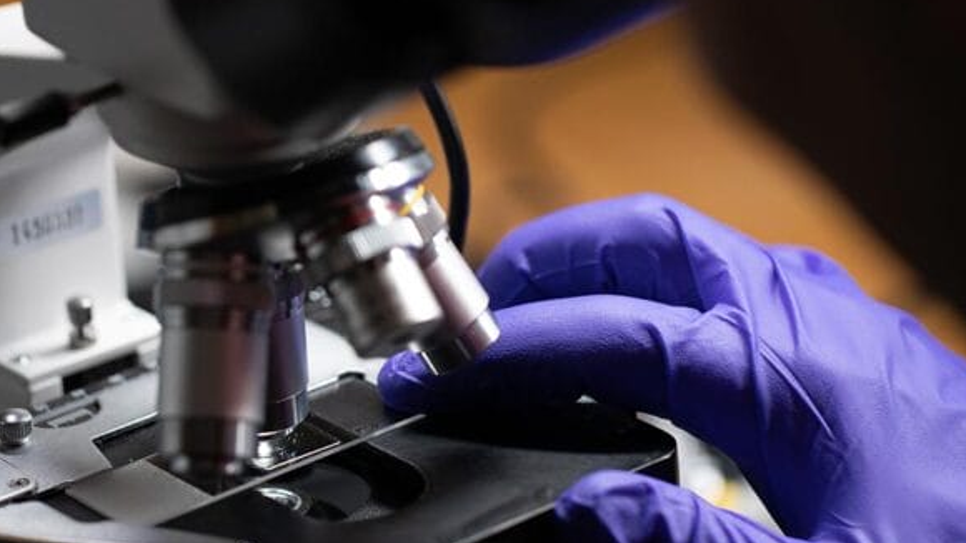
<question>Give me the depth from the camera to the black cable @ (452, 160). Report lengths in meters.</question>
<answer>About 0.628 m.</answer>
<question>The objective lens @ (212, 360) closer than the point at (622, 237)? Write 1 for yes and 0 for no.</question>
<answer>1</answer>
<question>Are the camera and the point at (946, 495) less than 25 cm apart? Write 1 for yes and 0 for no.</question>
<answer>0</answer>
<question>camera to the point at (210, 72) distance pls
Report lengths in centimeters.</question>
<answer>About 51.6 cm.</answer>
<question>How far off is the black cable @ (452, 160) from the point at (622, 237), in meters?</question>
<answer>About 0.053 m.</answer>
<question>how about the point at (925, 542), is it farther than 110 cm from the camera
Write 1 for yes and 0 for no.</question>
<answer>0</answer>
